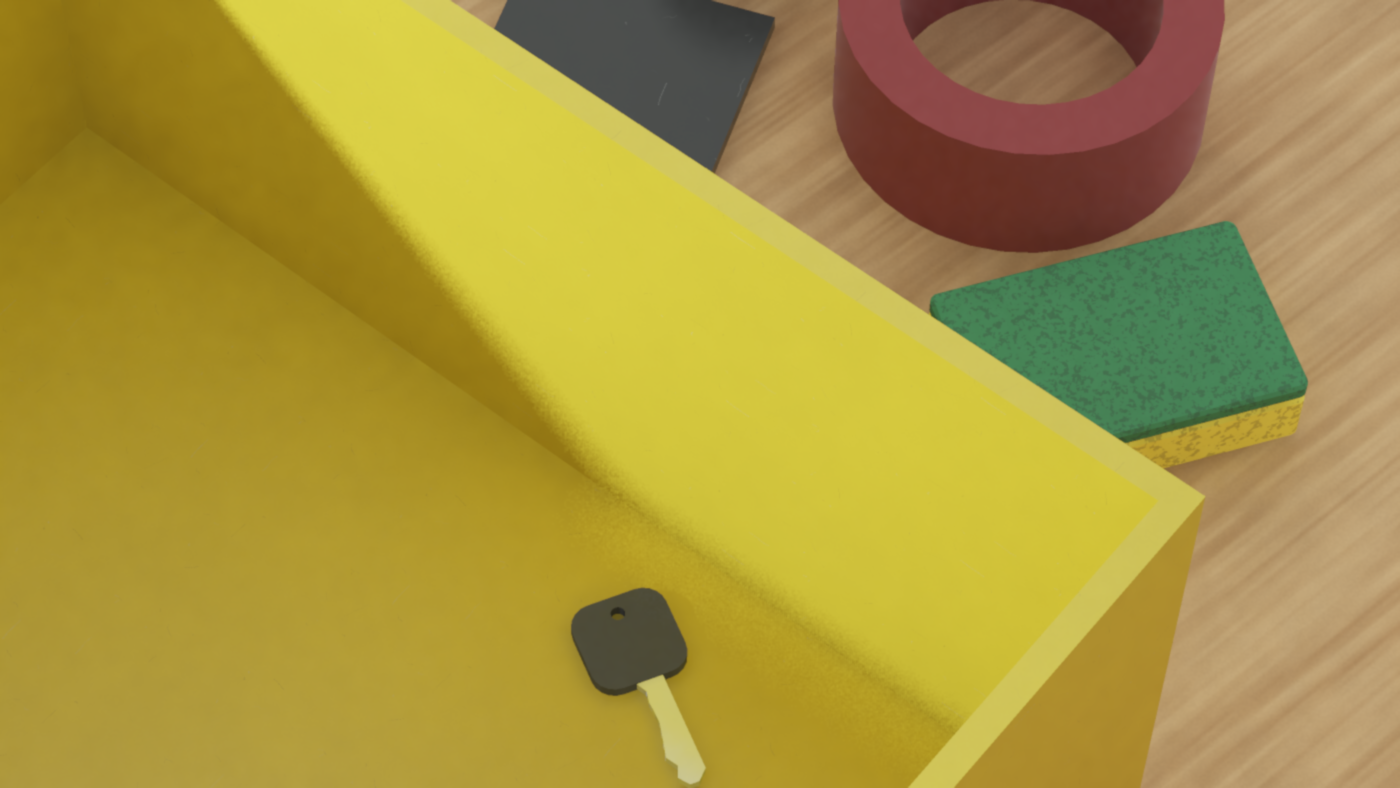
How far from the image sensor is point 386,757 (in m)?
1.044

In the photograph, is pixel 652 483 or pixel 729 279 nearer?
pixel 729 279

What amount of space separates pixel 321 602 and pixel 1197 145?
29.2 cm

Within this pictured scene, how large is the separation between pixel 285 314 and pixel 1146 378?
0.245 meters

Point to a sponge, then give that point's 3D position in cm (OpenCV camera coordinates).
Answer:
(1146, 342), at (12.4, -1.4, 109.0)

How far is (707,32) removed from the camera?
1.175m

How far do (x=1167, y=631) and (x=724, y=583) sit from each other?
170 mm

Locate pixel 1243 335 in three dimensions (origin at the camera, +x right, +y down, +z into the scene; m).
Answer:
(0.151, -0.016, 1.092)

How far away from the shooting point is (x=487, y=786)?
1.040 metres

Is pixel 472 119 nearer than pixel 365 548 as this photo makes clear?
Yes

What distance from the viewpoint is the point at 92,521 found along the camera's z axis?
42.64 inches

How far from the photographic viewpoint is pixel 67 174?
1147mm

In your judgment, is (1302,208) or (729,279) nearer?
(729,279)

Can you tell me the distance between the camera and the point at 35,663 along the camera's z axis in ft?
3.474

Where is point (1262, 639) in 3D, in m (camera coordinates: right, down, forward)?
(0.153, 0.067, 1.069)

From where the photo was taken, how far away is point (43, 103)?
1.130 m

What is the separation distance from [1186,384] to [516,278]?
0.626ft

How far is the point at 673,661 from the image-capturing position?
105.7 cm
